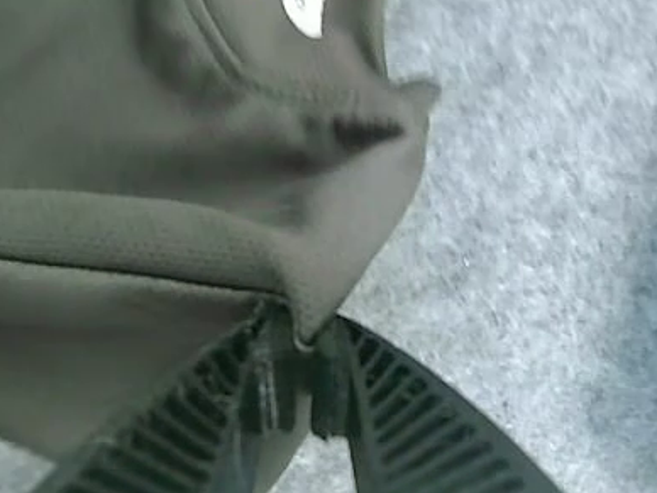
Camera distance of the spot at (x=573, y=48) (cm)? Somewhere near 19.9 cm.
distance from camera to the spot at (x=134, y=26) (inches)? 7.1 in, roughly.
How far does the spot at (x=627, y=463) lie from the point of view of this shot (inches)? It's 8.2 in away.
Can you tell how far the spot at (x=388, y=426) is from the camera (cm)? Maybe 10.1 cm.
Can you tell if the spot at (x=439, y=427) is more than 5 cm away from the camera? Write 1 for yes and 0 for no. 1
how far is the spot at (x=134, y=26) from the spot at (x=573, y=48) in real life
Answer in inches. Estimated: 4.4 in.
